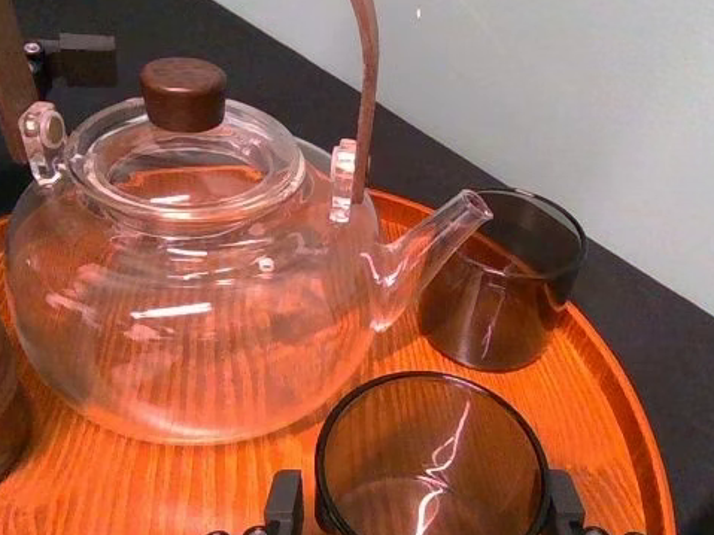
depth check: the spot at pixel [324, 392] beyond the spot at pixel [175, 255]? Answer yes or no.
Yes
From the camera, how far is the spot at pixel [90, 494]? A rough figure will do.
21 cm
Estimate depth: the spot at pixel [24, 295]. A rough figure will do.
21 cm
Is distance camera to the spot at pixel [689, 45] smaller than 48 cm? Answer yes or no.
Yes
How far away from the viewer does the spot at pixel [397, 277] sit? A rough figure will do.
23 cm
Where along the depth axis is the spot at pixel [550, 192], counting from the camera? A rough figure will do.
40 cm
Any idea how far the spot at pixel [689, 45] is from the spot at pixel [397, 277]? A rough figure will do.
21 cm
